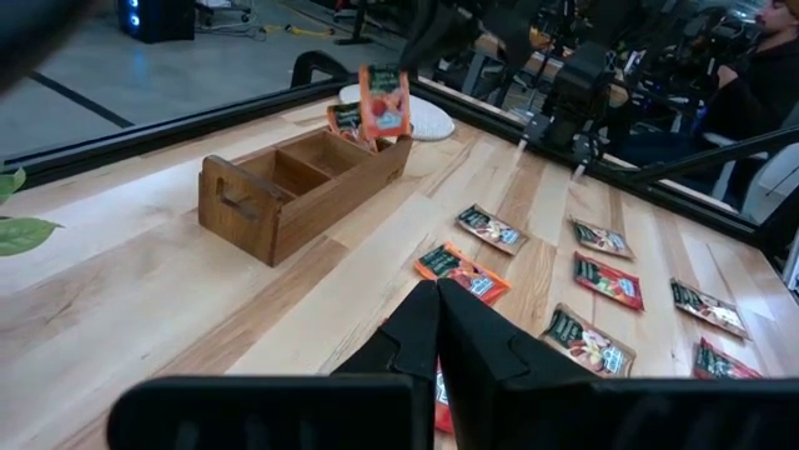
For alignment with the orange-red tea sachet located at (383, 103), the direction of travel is left.
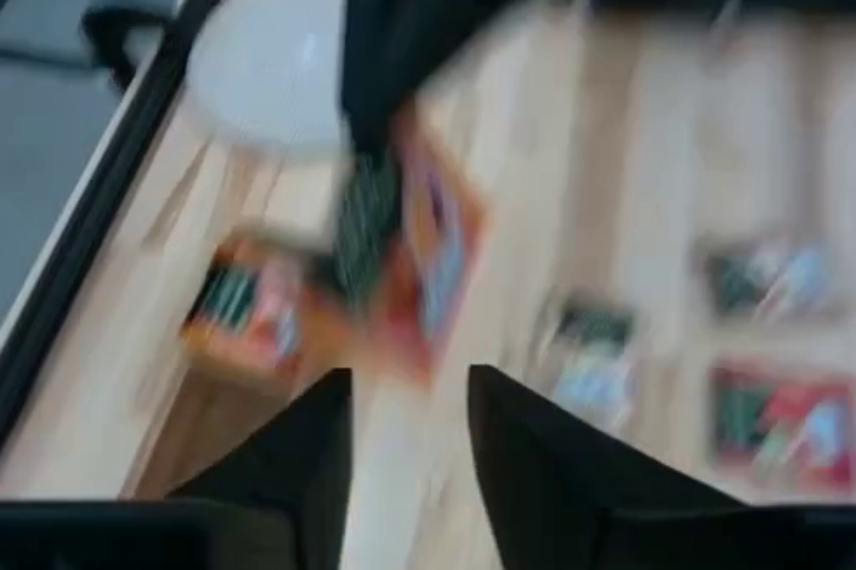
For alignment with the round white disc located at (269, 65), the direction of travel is left.
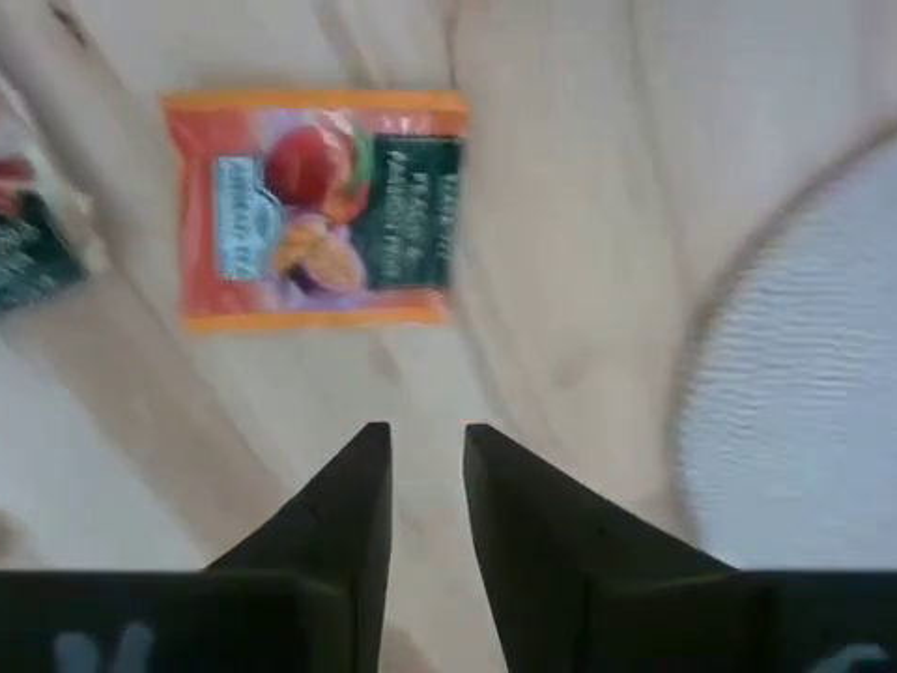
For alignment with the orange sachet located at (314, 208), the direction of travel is left.
